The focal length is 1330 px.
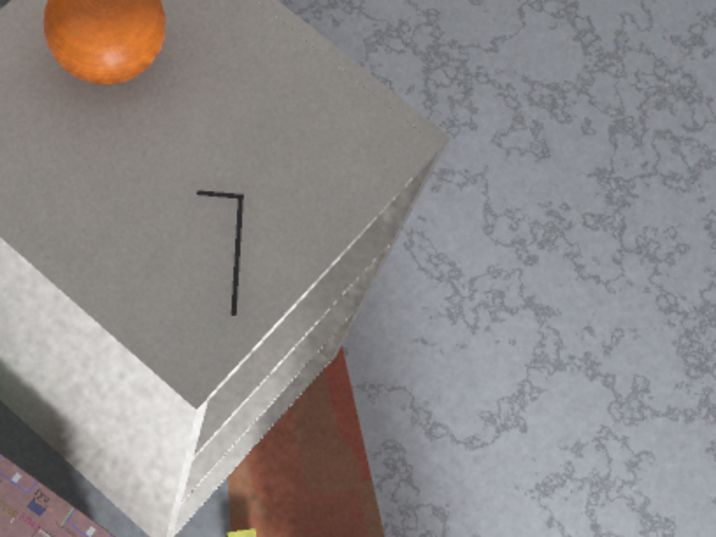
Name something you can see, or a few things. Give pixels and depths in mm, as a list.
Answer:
- box (25,530): 1049 mm

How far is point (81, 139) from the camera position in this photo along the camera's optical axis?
876 millimetres

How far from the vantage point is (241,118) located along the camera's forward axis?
903mm

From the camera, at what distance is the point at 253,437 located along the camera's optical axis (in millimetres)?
1318

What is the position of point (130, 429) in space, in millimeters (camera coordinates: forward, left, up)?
(989, 170, -120)

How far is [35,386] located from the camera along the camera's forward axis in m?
1.123

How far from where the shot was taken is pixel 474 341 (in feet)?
7.204

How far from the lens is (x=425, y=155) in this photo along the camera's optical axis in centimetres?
91.7

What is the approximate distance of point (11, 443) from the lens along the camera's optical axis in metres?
1.284

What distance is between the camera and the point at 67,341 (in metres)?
0.923

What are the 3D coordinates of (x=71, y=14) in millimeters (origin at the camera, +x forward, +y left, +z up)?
(833, 182, 161)
